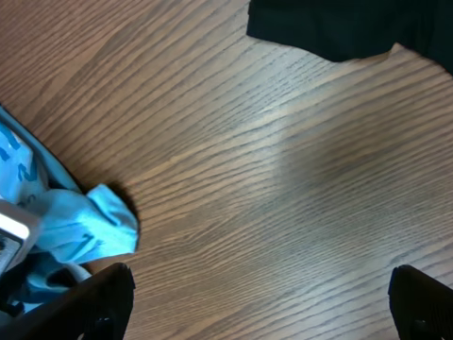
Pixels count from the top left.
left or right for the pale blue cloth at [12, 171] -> left
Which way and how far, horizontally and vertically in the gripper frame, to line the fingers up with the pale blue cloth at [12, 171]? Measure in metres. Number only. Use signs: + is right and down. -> [-0.246, 0.055]
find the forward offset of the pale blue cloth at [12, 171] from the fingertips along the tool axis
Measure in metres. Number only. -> 0.197
